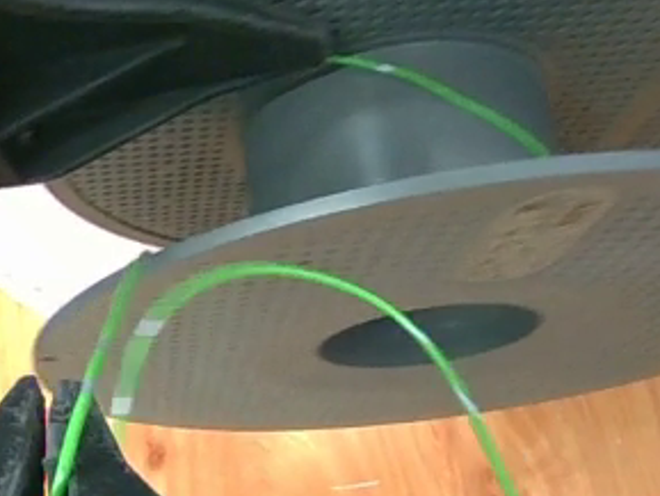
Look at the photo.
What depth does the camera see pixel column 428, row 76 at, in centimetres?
23.9 cm

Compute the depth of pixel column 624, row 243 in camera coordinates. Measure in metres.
0.204 m

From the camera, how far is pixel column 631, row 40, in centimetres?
25.8 cm

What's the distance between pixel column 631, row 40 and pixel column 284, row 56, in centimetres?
8.7 cm

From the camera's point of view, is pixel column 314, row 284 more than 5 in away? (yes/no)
Yes

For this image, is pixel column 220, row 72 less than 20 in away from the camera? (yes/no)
Yes

